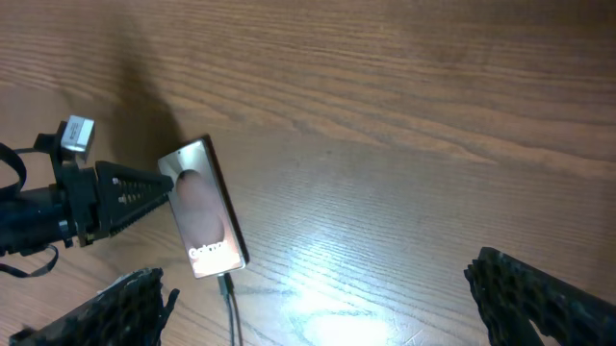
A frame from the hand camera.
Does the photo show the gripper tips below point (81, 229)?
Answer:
Yes.
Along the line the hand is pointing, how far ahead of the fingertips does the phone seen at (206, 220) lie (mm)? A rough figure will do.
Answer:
Something like 248 millimeters.
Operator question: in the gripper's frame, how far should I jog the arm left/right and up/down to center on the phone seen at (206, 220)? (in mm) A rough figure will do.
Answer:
Go 122 millimeters left and 141 millimeters down.
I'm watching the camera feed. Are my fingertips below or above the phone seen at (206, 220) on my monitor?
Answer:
In the picture, the fingertips are below the phone seen at (206, 220).
